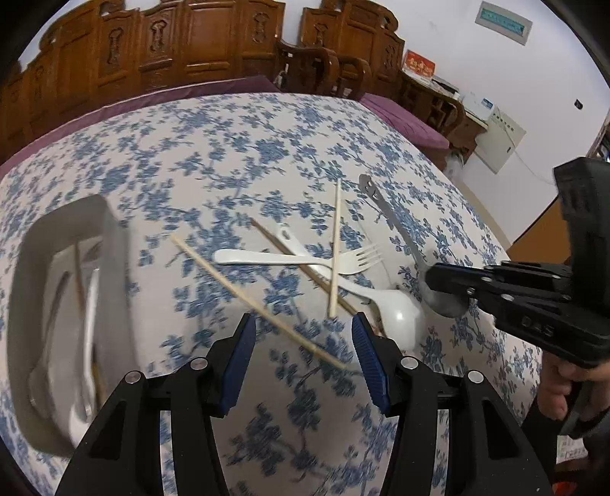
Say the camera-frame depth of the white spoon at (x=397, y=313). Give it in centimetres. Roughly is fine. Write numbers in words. nineteen centimetres
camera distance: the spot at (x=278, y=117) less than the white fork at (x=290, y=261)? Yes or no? no
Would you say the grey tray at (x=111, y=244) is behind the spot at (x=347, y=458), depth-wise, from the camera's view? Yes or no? yes
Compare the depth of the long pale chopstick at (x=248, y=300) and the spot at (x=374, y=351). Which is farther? the long pale chopstick at (x=248, y=300)
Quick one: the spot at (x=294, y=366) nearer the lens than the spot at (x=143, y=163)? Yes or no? yes
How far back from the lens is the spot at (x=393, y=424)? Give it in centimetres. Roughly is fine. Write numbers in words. fifteen centimetres
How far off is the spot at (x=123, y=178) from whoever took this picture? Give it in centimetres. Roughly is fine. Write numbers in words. twenty-three centimetres
